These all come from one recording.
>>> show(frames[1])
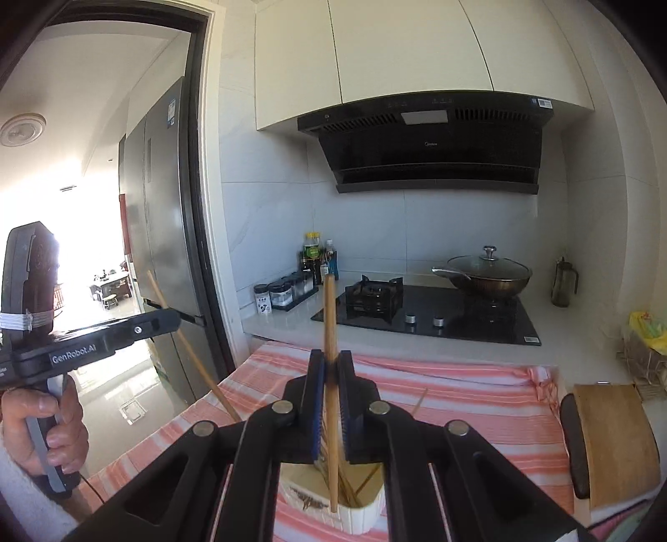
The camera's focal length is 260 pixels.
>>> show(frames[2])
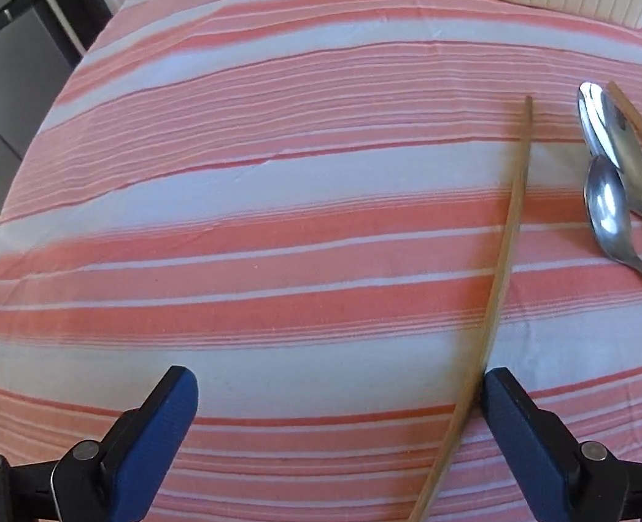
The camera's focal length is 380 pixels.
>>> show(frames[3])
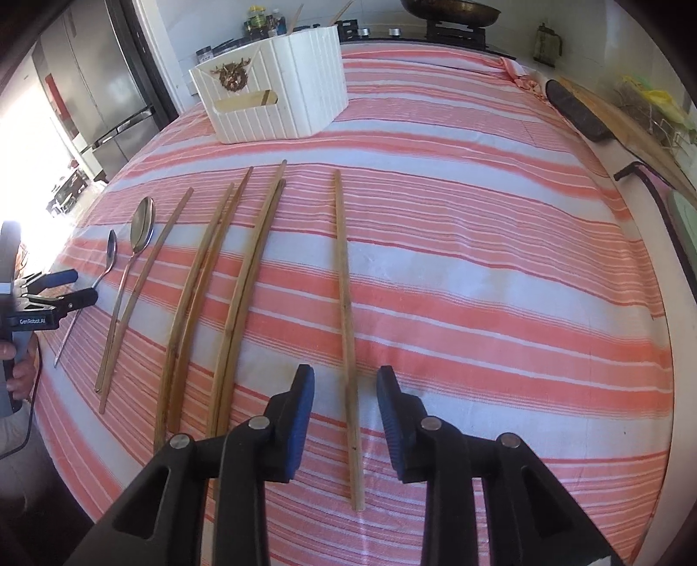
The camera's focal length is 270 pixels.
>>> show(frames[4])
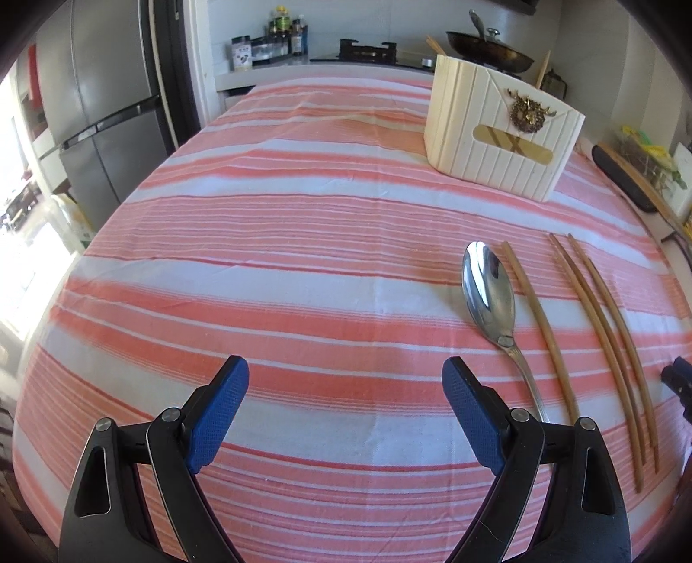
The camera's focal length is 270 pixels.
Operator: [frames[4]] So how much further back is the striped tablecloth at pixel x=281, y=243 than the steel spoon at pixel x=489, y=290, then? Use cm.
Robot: About 4.1 centimetres.
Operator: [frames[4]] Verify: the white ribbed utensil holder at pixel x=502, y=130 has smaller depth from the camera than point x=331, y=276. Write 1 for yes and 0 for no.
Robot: 0
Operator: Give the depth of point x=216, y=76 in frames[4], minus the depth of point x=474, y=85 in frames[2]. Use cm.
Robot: 33.1 centimetres.
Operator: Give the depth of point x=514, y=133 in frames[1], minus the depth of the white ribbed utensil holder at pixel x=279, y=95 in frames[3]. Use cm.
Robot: 38.2 centimetres.
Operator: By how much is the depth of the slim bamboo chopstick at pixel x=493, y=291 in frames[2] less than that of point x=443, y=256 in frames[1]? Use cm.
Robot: 93.1 centimetres.
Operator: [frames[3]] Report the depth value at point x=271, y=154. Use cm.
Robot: About 24.2 centimetres.
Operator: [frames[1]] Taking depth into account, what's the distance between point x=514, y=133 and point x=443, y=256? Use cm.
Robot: About 62.5 centimetres.
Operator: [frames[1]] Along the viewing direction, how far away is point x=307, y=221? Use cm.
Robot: About 125.6 centimetres.
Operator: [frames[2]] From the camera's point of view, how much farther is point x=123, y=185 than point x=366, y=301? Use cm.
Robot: About 4.4 centimetres.
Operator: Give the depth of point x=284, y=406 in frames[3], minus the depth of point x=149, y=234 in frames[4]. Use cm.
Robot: -9.5 centimetres.
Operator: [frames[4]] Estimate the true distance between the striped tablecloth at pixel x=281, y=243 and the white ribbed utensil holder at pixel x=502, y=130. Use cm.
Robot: About 22.6 centimetres.
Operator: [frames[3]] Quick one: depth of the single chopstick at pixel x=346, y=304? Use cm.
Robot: About 14.8 centimetres.
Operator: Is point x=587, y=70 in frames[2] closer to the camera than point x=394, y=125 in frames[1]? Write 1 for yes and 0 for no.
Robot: 1
